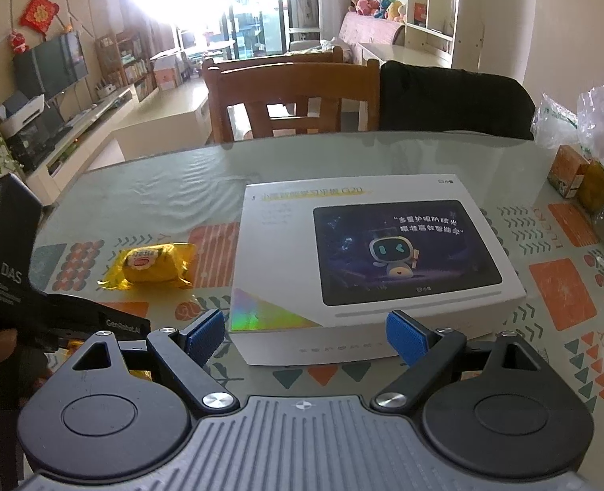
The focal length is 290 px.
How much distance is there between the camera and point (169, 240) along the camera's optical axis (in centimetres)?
37.1

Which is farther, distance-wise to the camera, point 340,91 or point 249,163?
point 340,91

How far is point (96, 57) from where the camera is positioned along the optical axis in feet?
7.75

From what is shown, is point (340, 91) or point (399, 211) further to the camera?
point (340, 91)

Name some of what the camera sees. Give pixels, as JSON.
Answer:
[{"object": "wooden chair", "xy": [290, 102]}]

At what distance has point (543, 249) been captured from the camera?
317 millimetres

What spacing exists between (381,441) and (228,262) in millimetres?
315

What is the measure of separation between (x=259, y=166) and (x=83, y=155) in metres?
2.60

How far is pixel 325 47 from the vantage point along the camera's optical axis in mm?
2218

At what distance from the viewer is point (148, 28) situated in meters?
2.78

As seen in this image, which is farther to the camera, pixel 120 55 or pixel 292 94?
pixel 120 55

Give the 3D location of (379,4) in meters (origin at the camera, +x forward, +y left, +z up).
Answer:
(1.857, -0.668, 2.078)

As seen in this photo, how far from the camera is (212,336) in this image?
0.370 ft

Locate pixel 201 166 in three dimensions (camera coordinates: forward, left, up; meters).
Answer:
(0.491, 0.179, 0.139)

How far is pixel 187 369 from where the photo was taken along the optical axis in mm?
67

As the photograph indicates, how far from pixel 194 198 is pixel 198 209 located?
0.03m

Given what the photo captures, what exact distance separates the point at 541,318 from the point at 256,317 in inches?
12.47

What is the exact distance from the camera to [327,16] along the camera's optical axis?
2726mm
